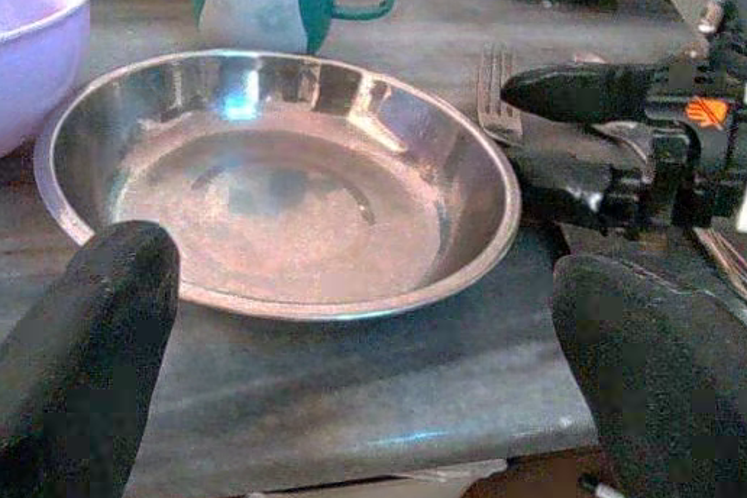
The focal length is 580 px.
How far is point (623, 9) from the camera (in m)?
0.543
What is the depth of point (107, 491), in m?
0.071
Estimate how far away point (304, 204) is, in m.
0.225
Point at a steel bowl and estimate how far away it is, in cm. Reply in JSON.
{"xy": [319, 190], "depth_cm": 23.3}
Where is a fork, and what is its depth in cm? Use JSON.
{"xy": [500, 119], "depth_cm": 30.8}
